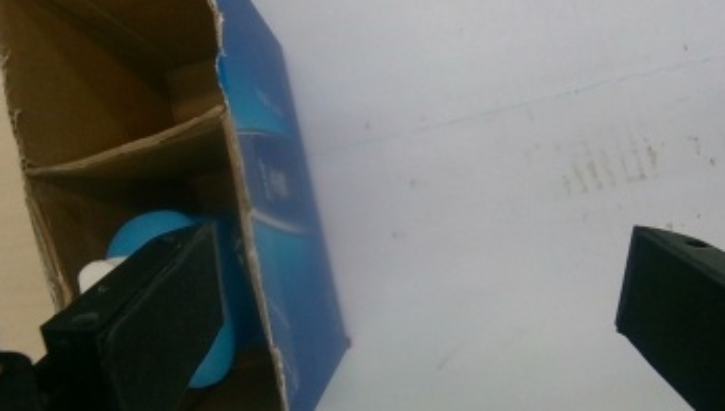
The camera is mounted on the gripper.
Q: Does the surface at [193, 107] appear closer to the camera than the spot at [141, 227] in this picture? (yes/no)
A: no
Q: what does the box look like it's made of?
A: It looks like cardboard.
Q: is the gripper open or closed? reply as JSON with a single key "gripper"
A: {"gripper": "open"}
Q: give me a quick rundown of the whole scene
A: An open box with a blue printed side sits on the left, with a bright blue and white item inside one of its compartments. The rest of the view is mostly a white surface with some smudges and a faint line. Two black gripper fingers show at the left and right.
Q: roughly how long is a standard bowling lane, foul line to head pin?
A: About 60 feet (18 m)
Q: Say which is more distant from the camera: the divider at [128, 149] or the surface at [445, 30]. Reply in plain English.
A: Out of the divider at [128, 149] and the surface at [445, 30], the one further from the camera is the surface at [445, 30].
